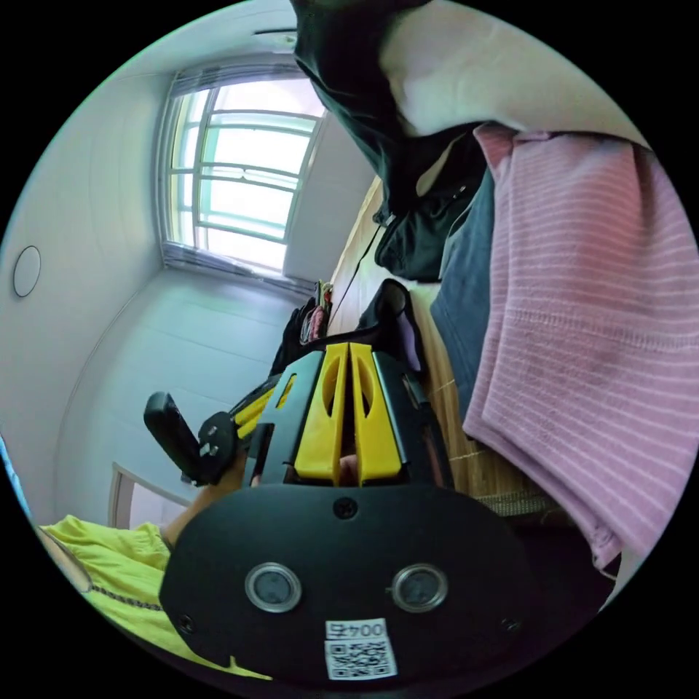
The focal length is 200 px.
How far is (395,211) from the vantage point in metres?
0.358

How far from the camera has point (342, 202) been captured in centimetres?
165.8

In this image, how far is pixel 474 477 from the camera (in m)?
0.113

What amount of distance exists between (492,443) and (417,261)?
253 millimetres

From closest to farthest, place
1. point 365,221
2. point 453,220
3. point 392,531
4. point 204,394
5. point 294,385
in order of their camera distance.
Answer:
point 392,531 < point 294,385 < point 453,220 < point 365,221 < point 204,394

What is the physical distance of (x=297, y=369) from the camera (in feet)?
0.323

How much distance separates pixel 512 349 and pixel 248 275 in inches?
111.40

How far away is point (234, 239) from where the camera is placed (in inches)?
83.58

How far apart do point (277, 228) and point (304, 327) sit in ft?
5.862

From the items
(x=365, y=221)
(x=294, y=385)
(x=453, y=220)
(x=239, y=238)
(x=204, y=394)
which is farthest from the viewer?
(x=239, y=238)

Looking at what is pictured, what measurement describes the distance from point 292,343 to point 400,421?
99.5 cm

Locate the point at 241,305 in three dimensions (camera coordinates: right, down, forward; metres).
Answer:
(-1.373, -0.613, 2.280)

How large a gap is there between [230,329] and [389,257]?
2226mm

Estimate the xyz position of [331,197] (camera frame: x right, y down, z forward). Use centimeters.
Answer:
(-19.0, -152.8, 162.9)

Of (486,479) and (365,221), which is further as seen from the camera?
(365,221)

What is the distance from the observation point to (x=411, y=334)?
23.6cm

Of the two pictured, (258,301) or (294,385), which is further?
(258,301)

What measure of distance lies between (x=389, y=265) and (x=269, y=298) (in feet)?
8.179

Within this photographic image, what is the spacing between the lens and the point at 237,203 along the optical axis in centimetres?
178.7

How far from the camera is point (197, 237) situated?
203.1 cm

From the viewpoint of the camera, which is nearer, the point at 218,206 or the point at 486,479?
the point at 486,479

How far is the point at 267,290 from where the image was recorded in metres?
2.521

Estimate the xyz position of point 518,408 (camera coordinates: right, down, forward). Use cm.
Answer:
(8.2, 2.6, 7.7)
